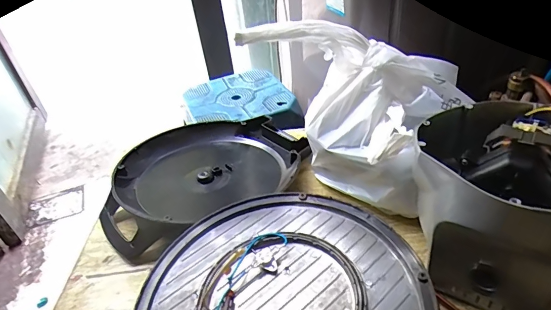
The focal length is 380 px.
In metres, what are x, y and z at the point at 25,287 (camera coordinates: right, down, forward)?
(-0.739, 0.392, 1.118)

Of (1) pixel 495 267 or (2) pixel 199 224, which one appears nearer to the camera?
(1) pixel 495 267

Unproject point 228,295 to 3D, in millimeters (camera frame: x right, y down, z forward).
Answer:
(-50, 150, 404)

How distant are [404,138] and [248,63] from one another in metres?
1.113

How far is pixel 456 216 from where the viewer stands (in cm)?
38.9

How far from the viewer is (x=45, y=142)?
1.895 metres

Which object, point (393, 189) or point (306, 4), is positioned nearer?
point (393, 189)

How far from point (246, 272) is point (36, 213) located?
1.283 metres

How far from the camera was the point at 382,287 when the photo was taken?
0.400 meters

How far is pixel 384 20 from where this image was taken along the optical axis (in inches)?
27.36

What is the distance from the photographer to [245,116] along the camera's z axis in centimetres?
88.2

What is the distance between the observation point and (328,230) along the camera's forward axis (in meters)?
0.469

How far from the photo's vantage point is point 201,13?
1.242m

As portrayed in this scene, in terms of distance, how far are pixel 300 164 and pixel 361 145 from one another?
165mm

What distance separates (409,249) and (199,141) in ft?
1.631

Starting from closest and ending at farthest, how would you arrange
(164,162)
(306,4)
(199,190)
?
(199,190) < (164,162) < (306,4)

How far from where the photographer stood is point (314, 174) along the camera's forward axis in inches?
26.13

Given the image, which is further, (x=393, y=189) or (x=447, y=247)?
(x=393, y=189)

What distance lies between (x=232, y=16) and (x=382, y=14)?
0.826 meters

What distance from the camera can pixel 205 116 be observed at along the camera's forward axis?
0.923 meters

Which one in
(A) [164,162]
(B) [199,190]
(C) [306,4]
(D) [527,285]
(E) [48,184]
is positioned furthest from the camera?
(E) [48,184]

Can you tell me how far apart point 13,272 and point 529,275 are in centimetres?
133.6

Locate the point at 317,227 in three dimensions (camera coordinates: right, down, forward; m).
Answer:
(0.052, 0.092, 0.476)
